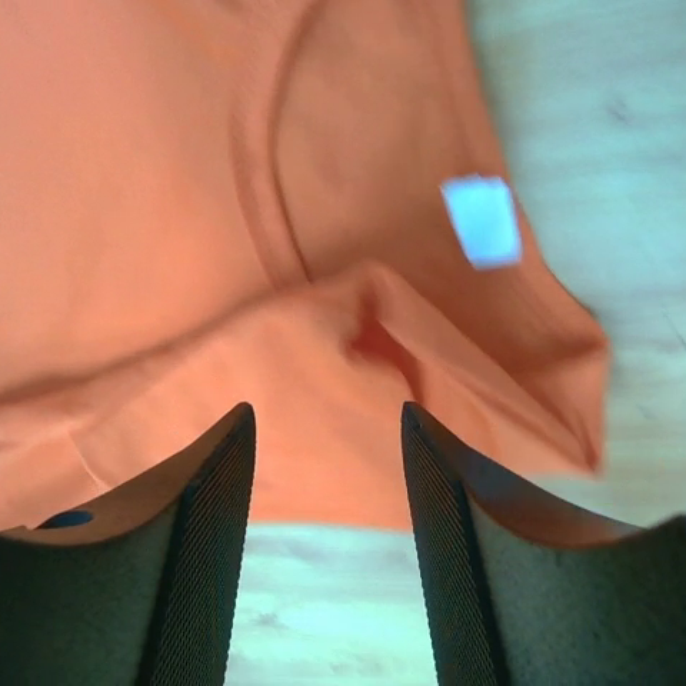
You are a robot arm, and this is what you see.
Depth to the white label at (479,222), please. Round it.
7 inches
